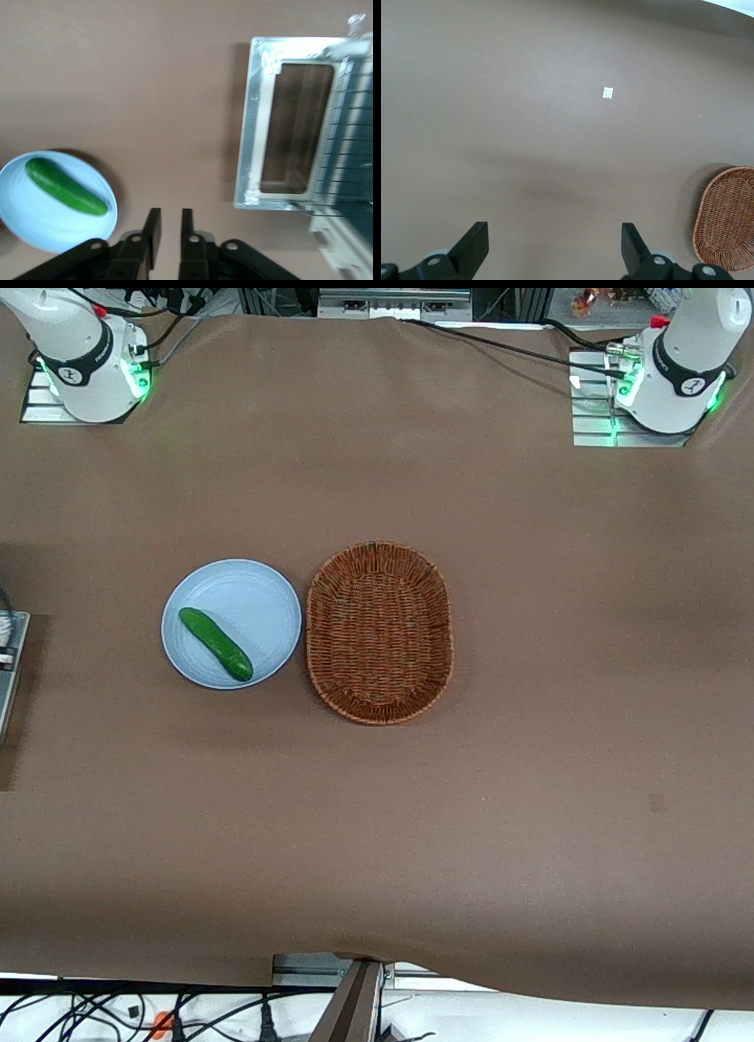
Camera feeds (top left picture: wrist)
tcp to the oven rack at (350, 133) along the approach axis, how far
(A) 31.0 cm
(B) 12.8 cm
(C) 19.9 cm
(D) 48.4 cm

C

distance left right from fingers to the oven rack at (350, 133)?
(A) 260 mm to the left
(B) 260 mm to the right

B

